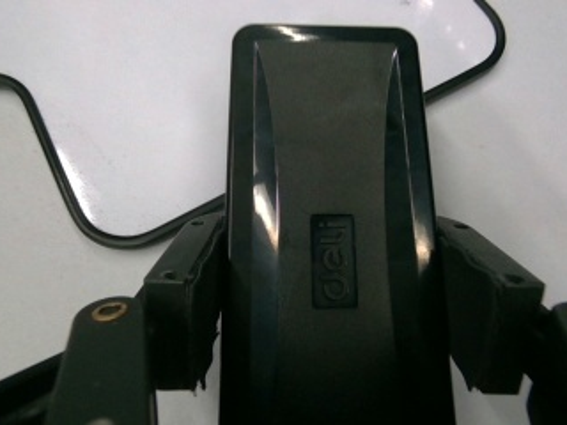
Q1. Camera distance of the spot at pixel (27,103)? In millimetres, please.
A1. 130 millimetres

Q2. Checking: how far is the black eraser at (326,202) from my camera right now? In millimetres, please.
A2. 78 millimetres

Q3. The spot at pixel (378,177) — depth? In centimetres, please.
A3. 8.0 centimetres

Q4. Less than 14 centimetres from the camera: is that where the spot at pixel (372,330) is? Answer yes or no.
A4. yes

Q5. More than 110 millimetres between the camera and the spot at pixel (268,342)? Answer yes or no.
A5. no

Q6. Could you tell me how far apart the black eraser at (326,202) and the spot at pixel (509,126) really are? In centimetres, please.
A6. 8.8 centimetres

